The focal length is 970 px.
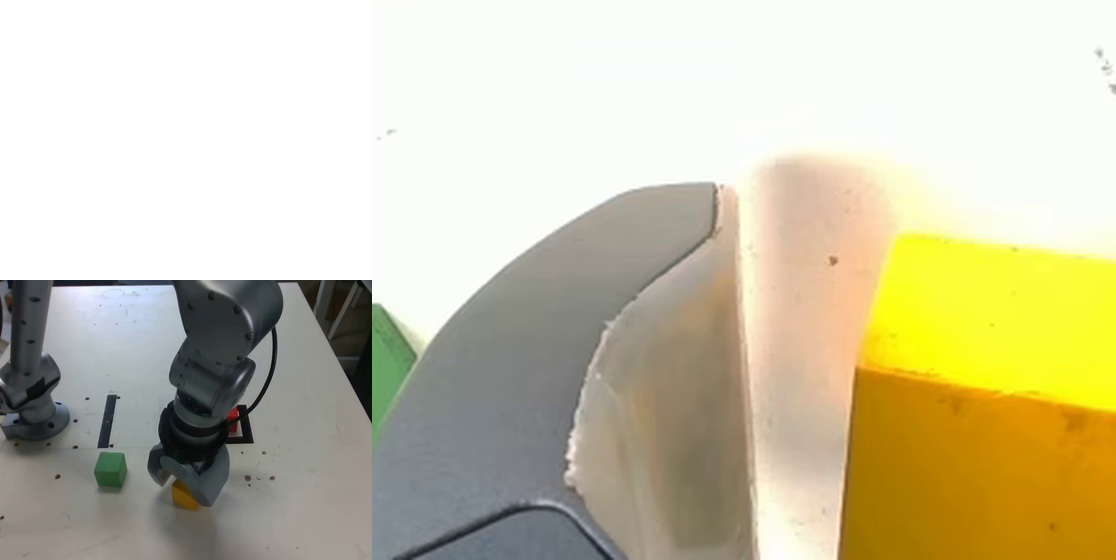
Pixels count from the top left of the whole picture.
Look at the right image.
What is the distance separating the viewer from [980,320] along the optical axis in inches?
5.29

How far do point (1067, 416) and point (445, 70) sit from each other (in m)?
0.116

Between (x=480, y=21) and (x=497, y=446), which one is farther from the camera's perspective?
(x=480, y=21)

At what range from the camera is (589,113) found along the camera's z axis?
0.164 m

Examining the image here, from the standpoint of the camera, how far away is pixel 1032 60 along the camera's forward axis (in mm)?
141

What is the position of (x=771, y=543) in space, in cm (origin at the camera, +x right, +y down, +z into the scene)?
(0.6, 5.5, 20.2)

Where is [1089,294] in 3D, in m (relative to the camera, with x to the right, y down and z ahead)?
(0.050, 0.002, 0.142)

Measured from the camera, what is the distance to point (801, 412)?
0.183 m

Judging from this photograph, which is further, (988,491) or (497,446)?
(988,491)

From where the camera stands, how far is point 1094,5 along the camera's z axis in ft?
0.445

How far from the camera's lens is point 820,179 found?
15.9cm

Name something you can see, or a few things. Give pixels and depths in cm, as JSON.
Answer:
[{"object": "yellow cube", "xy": [1015, 407], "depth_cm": 12.1}]

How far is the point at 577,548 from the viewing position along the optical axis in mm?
71

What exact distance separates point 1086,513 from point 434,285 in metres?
0.128

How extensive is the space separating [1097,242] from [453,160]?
0.112m

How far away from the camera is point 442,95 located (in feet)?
0.556

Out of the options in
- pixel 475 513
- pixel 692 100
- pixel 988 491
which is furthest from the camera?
pixel 692 100

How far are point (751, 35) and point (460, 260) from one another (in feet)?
0.245
